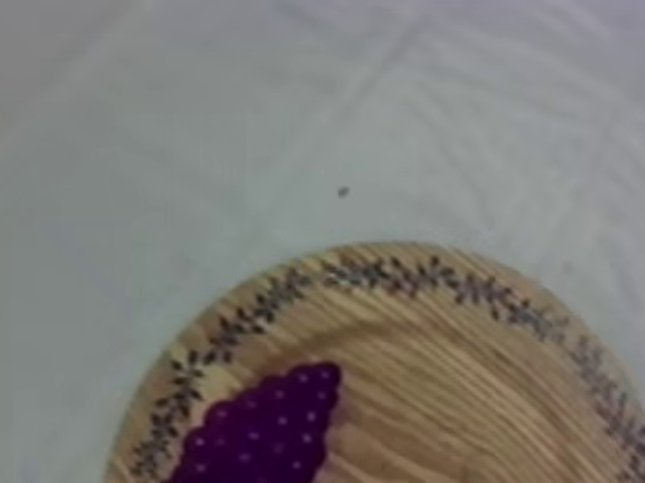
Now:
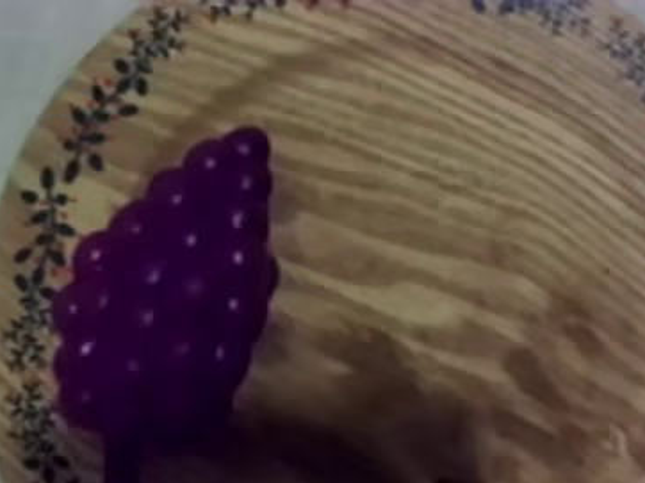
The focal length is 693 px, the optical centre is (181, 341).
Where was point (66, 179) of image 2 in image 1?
[205, 362]
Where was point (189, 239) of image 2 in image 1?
[281, 420]
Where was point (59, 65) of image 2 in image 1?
[218, 284]
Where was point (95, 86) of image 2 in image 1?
[240, 308]
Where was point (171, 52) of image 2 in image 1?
[295, 300]
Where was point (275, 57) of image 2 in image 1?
[358, 320]
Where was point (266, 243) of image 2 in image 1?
[324, 436]
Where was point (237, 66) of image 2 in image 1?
[332, 320]
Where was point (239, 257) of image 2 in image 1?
[308, 438]
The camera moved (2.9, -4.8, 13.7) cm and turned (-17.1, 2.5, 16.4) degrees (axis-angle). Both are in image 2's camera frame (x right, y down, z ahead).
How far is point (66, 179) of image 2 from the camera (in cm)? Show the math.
Match in image 1: (205, 362)
Lens distortion: small
Corrected for the turn = (205, 362) rotated by (17.1, -2.5, -16.4) degrees = (150, 150)
Shift in x = 150 - 66 = 84 px
Pixels from centre = 150 - 181 = -31 px
Depth = (focal length * move right - pixels from centre * move ahead) / shift = (693 * 2.9 - (-31) * 13.7) / 84 = (2009.7 - (-424.7)) / 84 = 2434.4 / 84 = 29.0 cm
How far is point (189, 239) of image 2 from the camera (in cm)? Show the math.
Match in image 1: (281, 420)
Lens distortion: small
Corrected for the turn = (281, 420) rotated by (17.1, -2.5, -16.4) degrees = (240, 187)
Shift in y = 187 - 239 = -52 px
Pixels from centre = 187 - 341 = -154 px
Depth = (focal length * move down - pixels from centre * move ahead) / shift = (693 * (-4.8) - (-154) * 13.7) / (-52) = (-3326.4 - (-2109.8)) / (-52) = -1216.6 / (-52) = 23.4 cm
